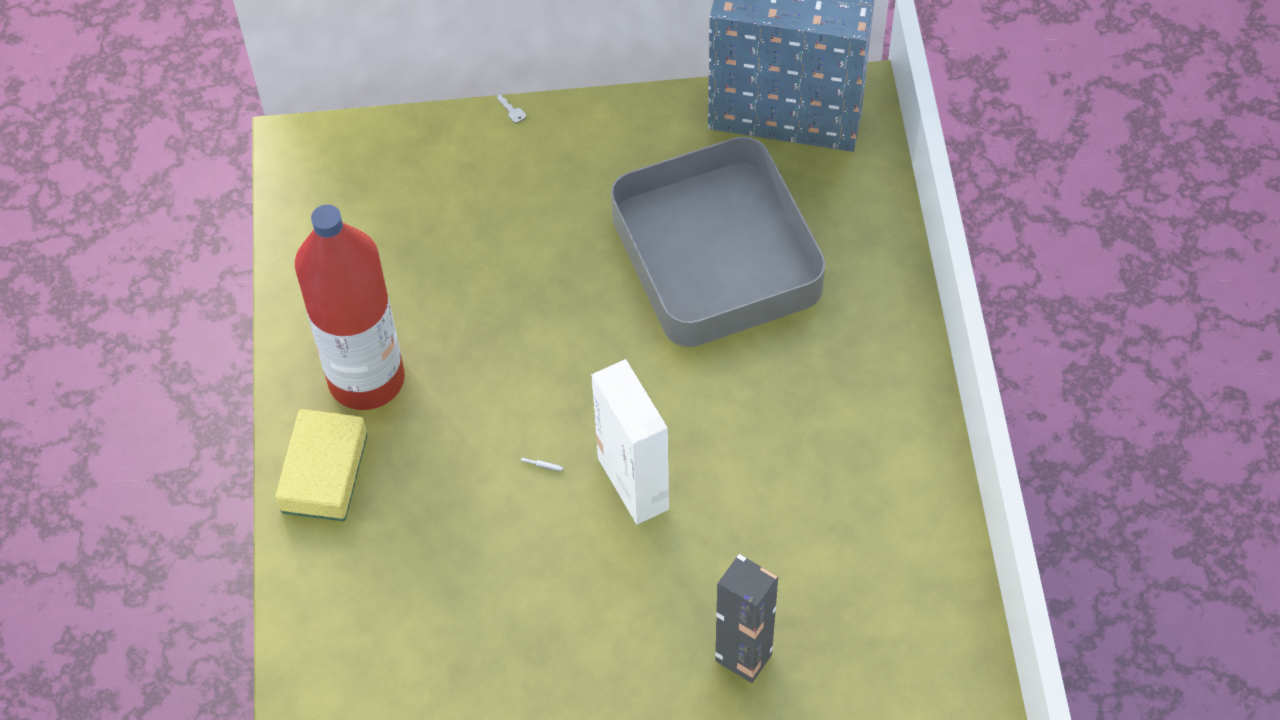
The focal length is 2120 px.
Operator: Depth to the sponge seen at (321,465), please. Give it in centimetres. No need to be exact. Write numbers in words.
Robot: Two hundred twenty-nine centimetres.
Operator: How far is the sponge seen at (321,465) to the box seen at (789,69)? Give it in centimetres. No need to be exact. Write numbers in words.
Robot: Seventy centimetres.
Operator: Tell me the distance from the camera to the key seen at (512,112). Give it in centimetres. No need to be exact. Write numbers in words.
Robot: Two hundred fifty-nine centimetres.
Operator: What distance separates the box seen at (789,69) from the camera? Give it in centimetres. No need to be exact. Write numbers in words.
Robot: Two hundred forty-four centimetres.
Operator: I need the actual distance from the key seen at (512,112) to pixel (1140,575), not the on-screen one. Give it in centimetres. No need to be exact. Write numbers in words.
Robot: One hundred twenty centimetres.
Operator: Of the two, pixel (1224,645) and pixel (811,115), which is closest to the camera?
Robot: Pixel (811,115).
